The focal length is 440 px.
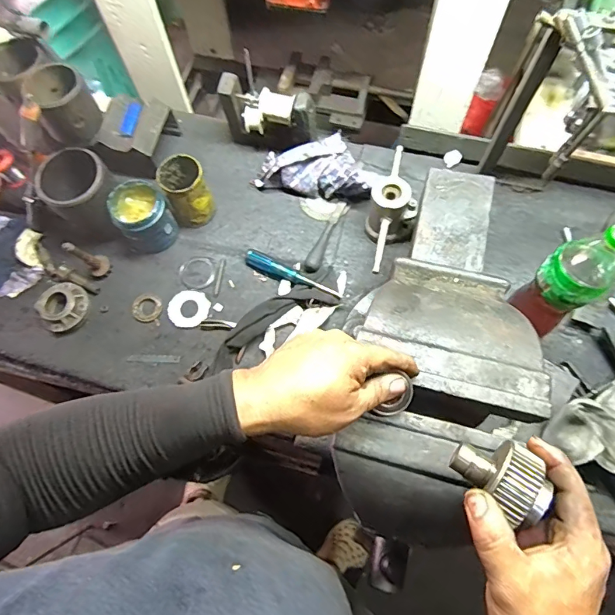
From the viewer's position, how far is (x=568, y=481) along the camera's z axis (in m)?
0.329

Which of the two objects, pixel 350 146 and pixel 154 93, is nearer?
pixel 350 146

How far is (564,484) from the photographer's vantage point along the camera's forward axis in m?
0.329

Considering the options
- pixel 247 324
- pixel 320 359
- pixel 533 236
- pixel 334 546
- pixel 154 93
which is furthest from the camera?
pixel 334 546

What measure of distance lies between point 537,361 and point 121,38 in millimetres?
1024

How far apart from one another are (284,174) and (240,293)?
0.234 m

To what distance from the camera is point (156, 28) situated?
2.974 ft

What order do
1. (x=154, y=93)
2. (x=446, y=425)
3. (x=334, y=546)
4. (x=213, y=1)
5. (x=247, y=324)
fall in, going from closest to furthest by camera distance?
(x=446, y=425) → (x=247, y=324) → (x=154, y=93) → (x=213, y=1) → (x=334, y=546)

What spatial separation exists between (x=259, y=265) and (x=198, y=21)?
0.857m

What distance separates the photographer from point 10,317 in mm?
771

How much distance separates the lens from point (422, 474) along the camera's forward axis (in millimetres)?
413

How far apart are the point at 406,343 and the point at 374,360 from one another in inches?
3.34

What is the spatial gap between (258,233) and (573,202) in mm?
585

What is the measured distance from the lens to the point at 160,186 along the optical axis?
752 mm

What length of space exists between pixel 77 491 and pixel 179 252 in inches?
20.52

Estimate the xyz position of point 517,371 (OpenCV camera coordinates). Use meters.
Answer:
(0.209, 0.064, 0.442)

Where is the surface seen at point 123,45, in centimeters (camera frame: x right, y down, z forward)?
(-39.8, -56.9, 96.2)

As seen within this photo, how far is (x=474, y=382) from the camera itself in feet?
1.447

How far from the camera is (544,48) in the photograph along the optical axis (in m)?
0.587

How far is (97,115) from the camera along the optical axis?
714 millimetres

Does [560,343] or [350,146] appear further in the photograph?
[350,146]

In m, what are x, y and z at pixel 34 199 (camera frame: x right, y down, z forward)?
(-0.471, -0.186, 0.765)

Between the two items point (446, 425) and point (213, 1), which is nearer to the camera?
point (446, 425)
